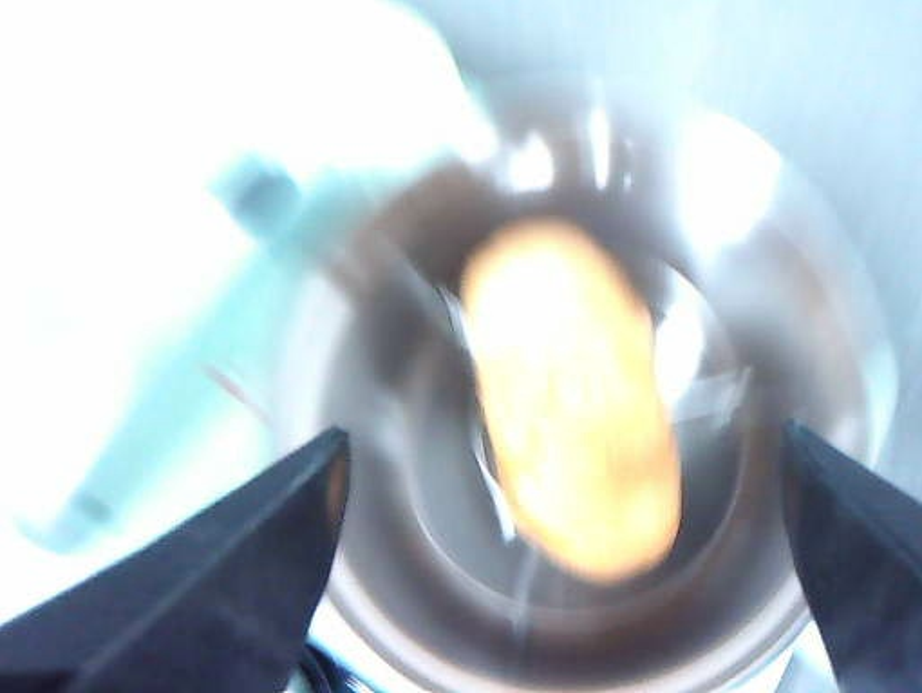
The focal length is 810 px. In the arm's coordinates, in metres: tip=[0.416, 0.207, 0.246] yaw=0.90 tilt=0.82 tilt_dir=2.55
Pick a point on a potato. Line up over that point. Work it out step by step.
Potato: pixel (557, 380)
Where the gripper would land: (593, 533)
Offset right in the picture ≈ -0.008 m
Offset up in the picture ≈ 0.036 m
Picture right, in the arm's axes = (cos(yaw), sin(yaw)) = (cos(0.90), sin(0.90)) = (0.622, 0.783)
Picture up, in the arm's axes = (-sin(yaw), cos(yaw)) = (-0.783, 0.622)
Move = offset right * picture right + offset up * picture up = -0.008 * (0.622, 0.783) + 0.036 * (-0.783, 0.622) = (-0.033, 0.016) m
Goal = tip + move = (0.416, 0.207) + (-0.033, 0.016) = (0.383, 0.223) m
Distance to move = sqrt((-0.033)^2 + 0.016^2) = 0.037 m
Lined up to begin with (within 0.02 m)? 0.037 >= 0.02, so no
